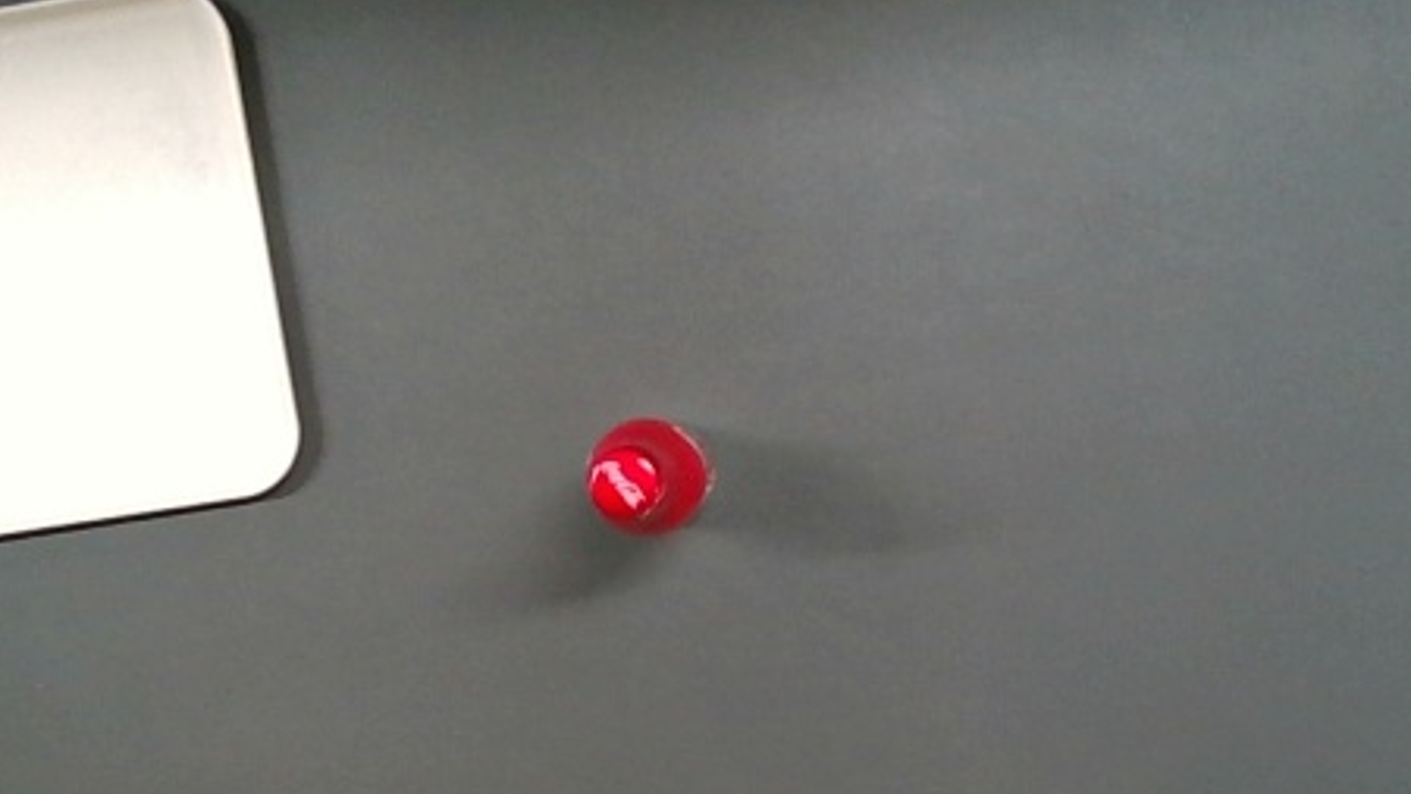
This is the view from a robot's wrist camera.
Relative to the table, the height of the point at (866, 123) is 0 mm.
